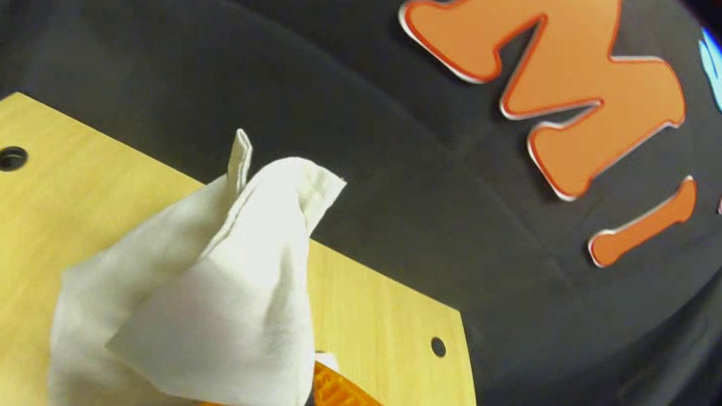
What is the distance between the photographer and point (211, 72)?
0.32 m

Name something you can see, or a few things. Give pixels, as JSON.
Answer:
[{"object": "raised white cloth", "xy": [214, 303]}]

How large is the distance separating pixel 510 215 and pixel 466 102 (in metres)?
0.22

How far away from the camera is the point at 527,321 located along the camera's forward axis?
0.72m

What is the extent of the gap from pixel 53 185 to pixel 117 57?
0.23 meters

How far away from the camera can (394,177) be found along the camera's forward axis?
41.5 centimetres

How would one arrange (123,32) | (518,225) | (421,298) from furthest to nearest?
(421,298), (518,225), (123,32)

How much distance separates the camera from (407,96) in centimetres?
32.5

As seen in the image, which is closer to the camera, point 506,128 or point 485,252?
point 506,128

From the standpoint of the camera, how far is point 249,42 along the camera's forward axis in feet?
0.94

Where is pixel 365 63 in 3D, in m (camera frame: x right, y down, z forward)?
(0.012, -0.165, 0.302)

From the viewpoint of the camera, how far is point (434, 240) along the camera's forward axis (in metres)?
0.51

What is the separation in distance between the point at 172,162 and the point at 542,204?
1.905 feet

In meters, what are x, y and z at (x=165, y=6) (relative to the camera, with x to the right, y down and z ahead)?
(-0.199, -0.264, 0.240)

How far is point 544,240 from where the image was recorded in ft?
1.59

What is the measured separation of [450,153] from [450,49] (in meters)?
0.15

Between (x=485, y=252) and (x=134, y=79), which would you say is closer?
(x=134, y=79)

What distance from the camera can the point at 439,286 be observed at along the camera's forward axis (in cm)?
64.0
